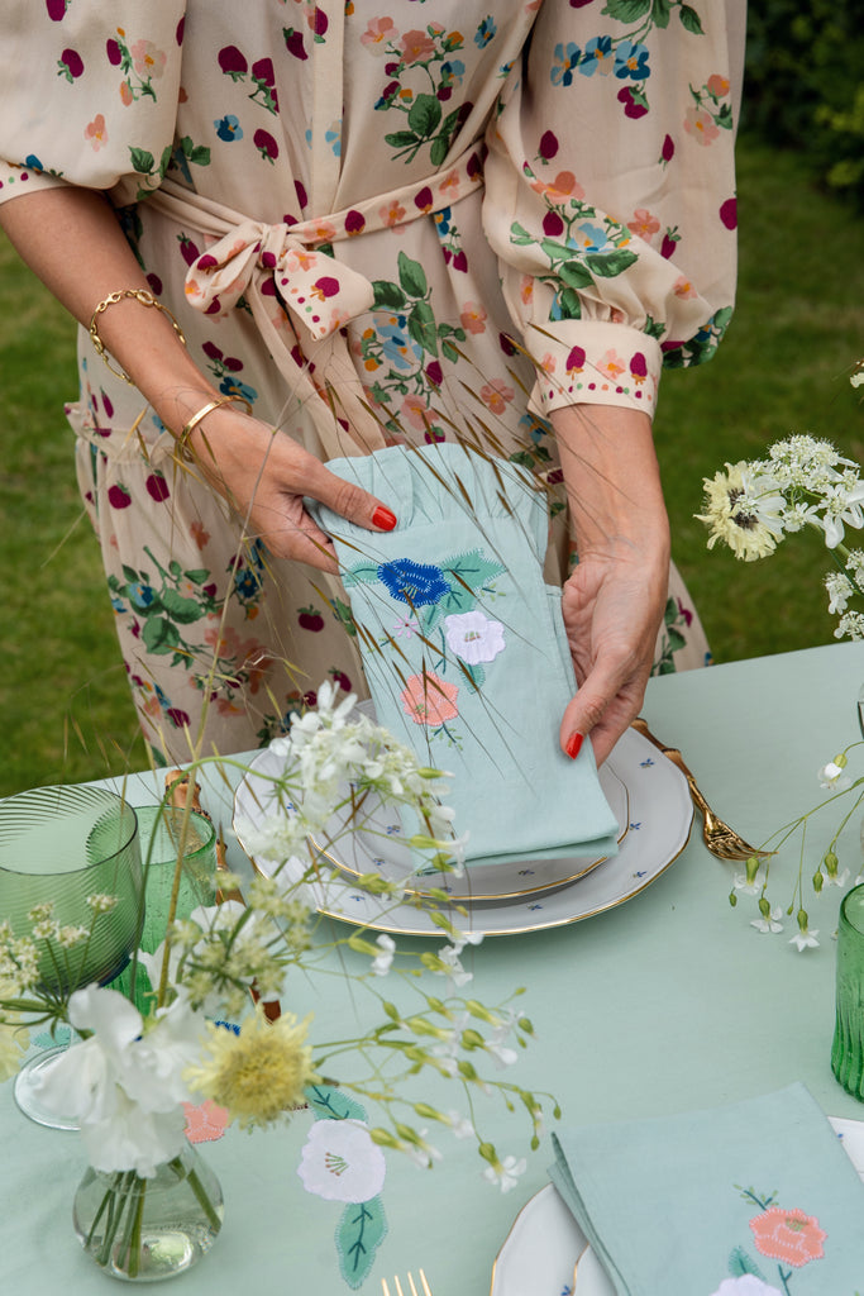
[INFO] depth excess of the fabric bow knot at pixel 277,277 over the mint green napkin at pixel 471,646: 0.7 ft
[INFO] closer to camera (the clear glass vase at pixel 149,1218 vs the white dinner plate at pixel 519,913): the clear glass vase
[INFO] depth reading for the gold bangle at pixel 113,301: 4.4 ft
